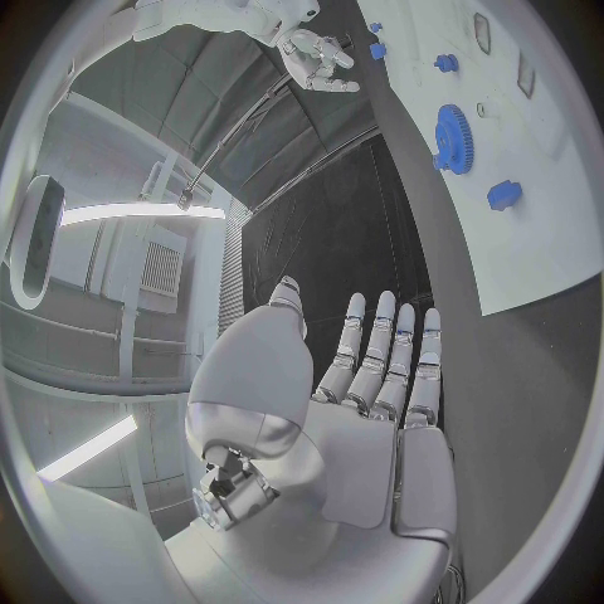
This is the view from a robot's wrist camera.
Which sits in front relative to the camera, the spot at (295,137) or the spot at (223,286)?
1: the spot at (295,137)
2: the spot at (223,286)
=> 1
Find the depth of the spot at (188,175).
1: 2.6 metres
2: 1.7 metres
=> 2
Which is the closer of the two, the spot at (176,389) or the spot at (288,184)?
1: the spot at (176,389)
2: the spot at (288,184)
=> 2
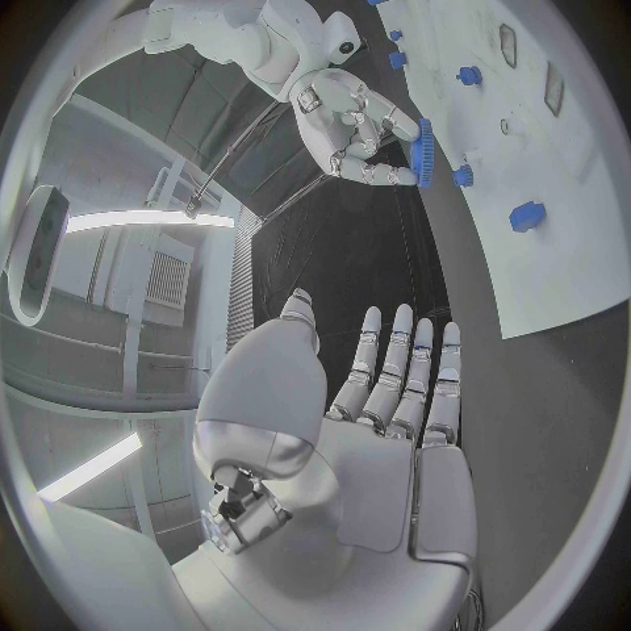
Which sits in front relative to the camera, the spot at (388,295) or the spot at (192,487)?
1: the spot at (388,295)
2: the spot at (192,487)
=> 1
Find the depth of the spot at (438,347).
1: 0.3 metres
2: 0.6 metres
=> 2
Which is the closer of the two, the spot at (242,220) or the spot at (420,221)?
1: the spot at (420,221)
2: the spot at (242,220)
=> 1
